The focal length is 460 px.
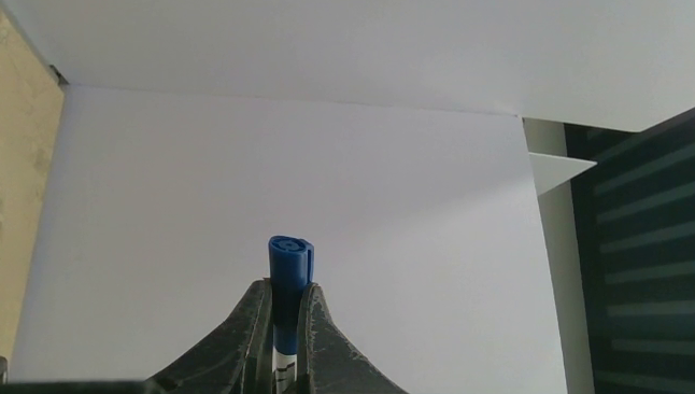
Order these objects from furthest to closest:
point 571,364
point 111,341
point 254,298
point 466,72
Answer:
point 571,364
point 466,72
point 111,341
point 254,298

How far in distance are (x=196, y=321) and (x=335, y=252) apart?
268 millimetres

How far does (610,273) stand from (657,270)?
250 millimetres

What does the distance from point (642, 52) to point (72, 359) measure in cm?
104.7

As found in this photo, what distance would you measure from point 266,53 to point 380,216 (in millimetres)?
353

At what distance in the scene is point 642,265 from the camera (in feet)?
6.891

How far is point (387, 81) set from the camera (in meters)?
0.862

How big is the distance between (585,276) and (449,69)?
1.989m

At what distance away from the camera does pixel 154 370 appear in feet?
2.348

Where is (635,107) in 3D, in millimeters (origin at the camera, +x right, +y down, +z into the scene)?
(560, -174, 949)

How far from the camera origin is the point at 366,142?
92.0 cm

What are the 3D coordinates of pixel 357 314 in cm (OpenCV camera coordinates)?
(1.6, 20.5, 80.0)

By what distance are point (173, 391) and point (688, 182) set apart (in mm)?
2312

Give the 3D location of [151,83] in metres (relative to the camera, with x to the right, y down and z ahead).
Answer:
(-0.374, -0.216, 0.860)

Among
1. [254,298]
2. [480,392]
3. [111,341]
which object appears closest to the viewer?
[254,298]

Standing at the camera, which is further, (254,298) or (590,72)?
(590,72)

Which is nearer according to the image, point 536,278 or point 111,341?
point 111,341

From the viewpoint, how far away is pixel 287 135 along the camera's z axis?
2.949ft

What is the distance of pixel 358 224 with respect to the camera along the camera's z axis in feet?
2.817

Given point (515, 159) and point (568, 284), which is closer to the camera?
point (515, 159)

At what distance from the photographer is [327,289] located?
807 millimetres

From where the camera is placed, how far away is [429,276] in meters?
0.845

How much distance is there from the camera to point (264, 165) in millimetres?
869
